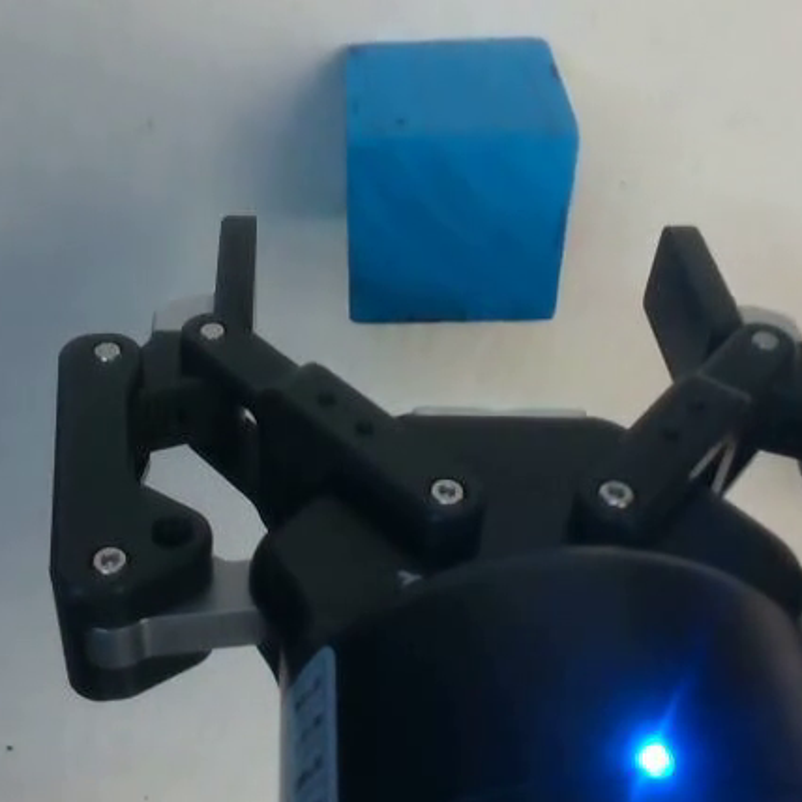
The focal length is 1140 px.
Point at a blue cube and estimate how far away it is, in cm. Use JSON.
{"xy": [460, 124], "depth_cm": 24.6}
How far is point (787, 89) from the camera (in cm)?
28.9
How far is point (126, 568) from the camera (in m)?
0.14
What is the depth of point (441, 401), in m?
0.36
